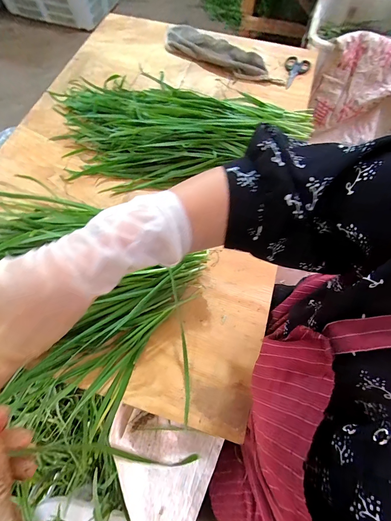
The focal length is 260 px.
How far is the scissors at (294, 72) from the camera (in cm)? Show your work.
Edge pixels: (285, 85), (310, 63)
True size across the view ≈ 8.4 cm
Apparent size = √((310 − 285)² + (85 − 63)²) = 33 px
Distance from the camera = focal length × true size ÷ apparent size = 260 × 8.4 ÷ 33 = 66.2 cm
